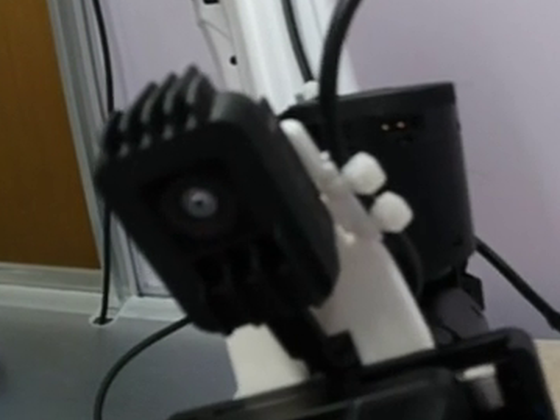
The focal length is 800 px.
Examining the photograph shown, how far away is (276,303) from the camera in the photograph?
163 mm

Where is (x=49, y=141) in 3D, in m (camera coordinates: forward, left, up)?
(1.385, 0.408, 0.120)

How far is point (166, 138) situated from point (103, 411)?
54.8cm

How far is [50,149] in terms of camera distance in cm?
139.1

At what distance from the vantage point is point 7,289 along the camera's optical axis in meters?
0.850

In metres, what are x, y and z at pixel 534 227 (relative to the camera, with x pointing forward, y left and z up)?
(0.687, -0.226, -0.016)

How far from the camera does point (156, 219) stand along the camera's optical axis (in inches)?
6.26

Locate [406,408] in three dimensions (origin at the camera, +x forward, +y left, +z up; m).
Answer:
(0.156, -0.025, -0.040)

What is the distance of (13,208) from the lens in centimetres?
147.4

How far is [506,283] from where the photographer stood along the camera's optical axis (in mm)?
712

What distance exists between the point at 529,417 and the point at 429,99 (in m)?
0.106

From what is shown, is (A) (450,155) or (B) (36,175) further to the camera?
(B) (36,175)

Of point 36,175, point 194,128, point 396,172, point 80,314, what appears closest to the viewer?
point 194,128

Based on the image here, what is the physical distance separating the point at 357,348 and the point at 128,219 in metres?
0.064

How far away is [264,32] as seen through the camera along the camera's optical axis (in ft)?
1.160

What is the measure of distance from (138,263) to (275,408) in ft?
2.101

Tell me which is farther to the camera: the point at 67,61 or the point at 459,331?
the point at 67,61

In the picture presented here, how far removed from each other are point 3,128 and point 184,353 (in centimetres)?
84.7

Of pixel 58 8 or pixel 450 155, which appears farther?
pixel 58 8

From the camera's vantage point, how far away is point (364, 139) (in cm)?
23.7

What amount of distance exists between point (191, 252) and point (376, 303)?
0.161ft

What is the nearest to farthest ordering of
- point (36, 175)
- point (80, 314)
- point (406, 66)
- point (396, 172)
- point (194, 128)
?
point (194, 128), point (396, 172), point (406, 66), point (80, 314), point (36, 175)

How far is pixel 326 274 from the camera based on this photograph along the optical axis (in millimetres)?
161
